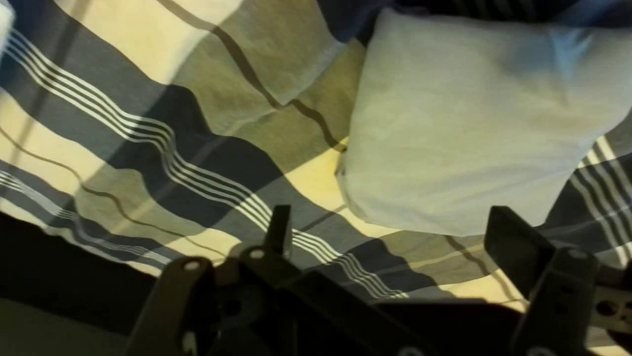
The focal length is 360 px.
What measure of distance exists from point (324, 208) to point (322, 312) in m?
0.323

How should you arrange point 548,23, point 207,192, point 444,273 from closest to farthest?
point 548,23, point 207,192, point 444,273

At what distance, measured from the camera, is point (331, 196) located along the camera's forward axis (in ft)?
1.270

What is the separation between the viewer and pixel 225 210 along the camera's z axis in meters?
0.436

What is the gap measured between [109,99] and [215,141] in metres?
0.097

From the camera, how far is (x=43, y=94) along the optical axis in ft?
1.106

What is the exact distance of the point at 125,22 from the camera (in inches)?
10.44

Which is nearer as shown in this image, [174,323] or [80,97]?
[174,323]

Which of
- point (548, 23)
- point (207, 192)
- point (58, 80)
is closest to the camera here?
point (548, 23)

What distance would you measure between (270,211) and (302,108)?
16.2 cm

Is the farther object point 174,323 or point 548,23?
point 548,23

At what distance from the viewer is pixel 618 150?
0.281 meters

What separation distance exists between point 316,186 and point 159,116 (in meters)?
0.163

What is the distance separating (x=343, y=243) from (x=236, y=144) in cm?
19.6

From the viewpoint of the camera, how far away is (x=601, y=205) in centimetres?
33.1

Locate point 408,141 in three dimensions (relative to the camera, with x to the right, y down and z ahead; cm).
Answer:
(6.9, -2.9, 27.9)

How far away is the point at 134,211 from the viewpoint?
46.5 centimetres

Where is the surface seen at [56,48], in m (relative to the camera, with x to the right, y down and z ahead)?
(-0.213, -0.106, 0.295)

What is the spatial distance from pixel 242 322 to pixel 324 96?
20.7cm

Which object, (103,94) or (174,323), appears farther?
(103,94)

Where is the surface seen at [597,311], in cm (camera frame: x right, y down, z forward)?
(8.8, 4.2, 11.4)

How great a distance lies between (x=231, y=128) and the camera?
32.5cm

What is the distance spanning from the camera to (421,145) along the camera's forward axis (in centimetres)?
27.8
